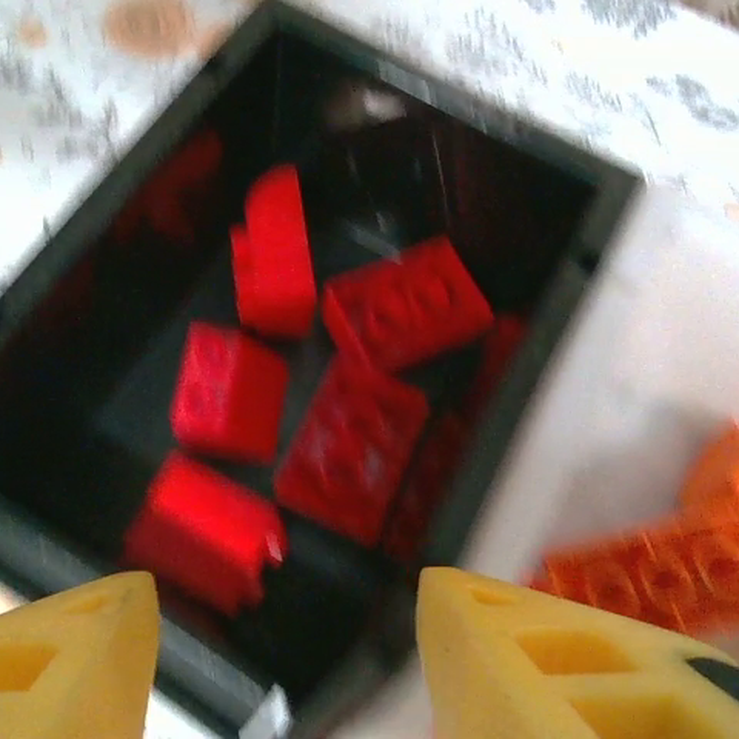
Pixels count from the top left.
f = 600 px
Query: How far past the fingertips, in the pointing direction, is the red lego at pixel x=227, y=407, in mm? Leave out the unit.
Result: 89
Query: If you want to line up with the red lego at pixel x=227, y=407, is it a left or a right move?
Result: left
